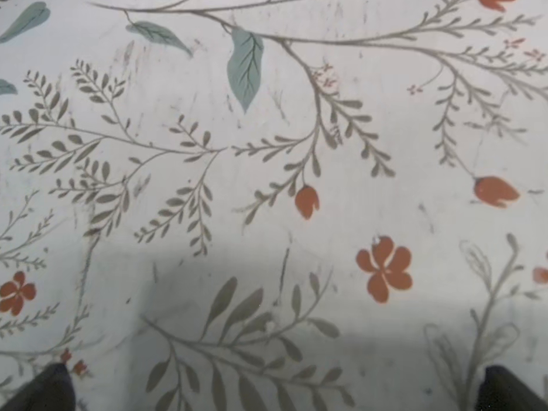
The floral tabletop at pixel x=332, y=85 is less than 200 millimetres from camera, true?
Yes.
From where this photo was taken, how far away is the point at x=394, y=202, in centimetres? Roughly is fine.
12 centimetres.
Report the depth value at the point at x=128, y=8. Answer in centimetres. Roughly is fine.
18 centimetres.
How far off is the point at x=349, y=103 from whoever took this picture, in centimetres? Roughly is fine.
14 centimetres.
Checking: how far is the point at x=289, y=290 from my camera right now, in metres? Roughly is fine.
0.12 metres.
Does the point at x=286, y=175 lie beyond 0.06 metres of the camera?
Yes.
